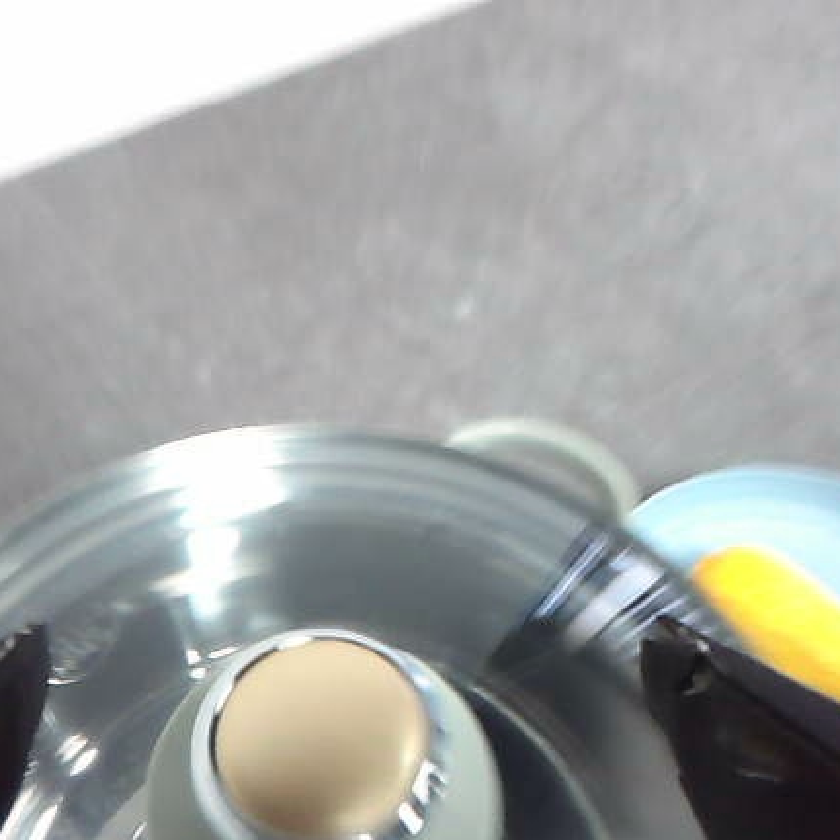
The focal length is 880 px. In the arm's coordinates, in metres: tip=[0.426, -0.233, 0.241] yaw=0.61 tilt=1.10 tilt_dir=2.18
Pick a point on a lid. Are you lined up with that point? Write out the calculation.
Lid: at (208, 546)
Spot straight below the gripper: (351, 755)
Offset right in the image ≈ -0.043 m
Offset up in the image ≈ 0.094 m
Image right, in the arm's axes = (cos(yaw), sin(yaw)) = (cos(0.61), sin(0.61)) = (0.820, 0.573)
Image up, in the arm's axes = (-sin(yaw), cos(yaw)) = (-0.573, 0.820)
Move = offset right * image right + offset up * image up = -0.043 * (0.820, 0.573) + 0.094 * (-0.573, 0.820) = (-0.089, 0.052) m
Target = tip + move = (0.426, -0.233) + (-0.089, 0.052) = (0.337, -0.181) m
Distance to move = sqrt((-0.089)^2 + 0.052^2) = 0.103 m
Lined up (within 0.02 m)? 0.103 >= 0.02, so no
